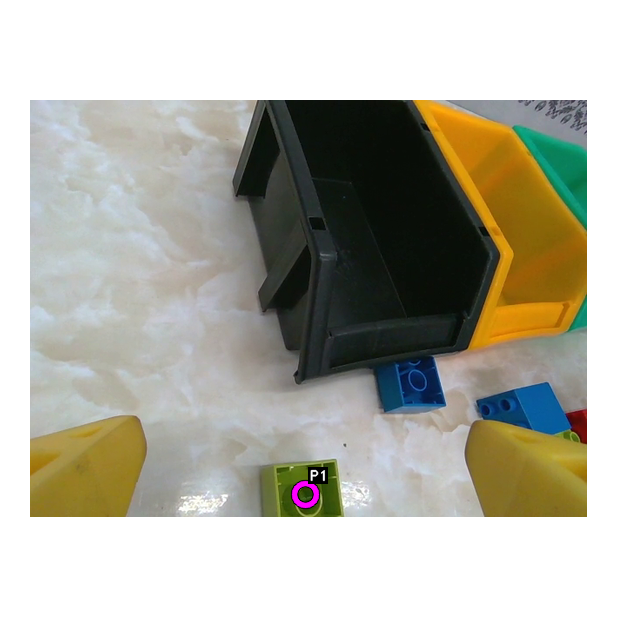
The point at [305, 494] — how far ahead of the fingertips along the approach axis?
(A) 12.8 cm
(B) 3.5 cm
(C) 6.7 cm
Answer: (B) 3.5 cm
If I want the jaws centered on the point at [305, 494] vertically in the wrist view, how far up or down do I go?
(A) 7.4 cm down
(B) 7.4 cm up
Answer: (A) 7.4 cm down
